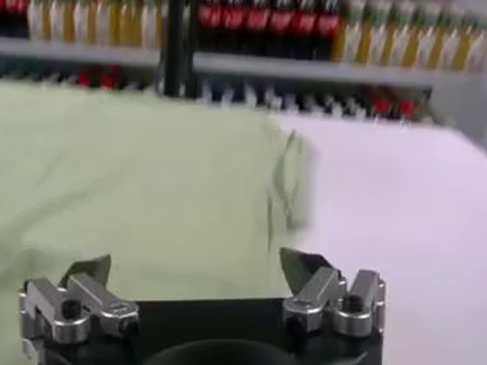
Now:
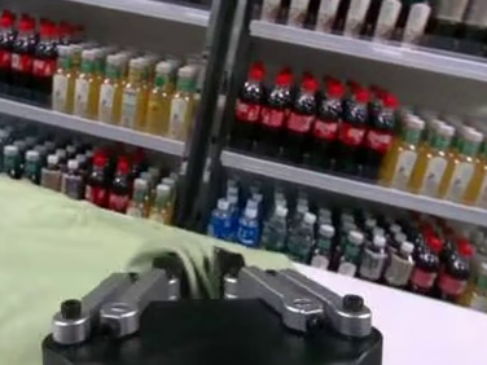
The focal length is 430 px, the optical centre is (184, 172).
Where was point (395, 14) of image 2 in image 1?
out of view
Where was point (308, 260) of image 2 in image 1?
hidden
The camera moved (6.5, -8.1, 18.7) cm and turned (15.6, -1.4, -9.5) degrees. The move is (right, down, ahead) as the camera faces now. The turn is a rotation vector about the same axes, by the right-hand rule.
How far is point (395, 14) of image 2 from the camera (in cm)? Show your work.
In image 1: out of view, so can't triangulate
Estimated depth ≈ 106.8 cm
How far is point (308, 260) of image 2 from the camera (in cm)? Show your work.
In image 1: hidden, so can't triangulate
Estimated depth ≈ 120.1 cm
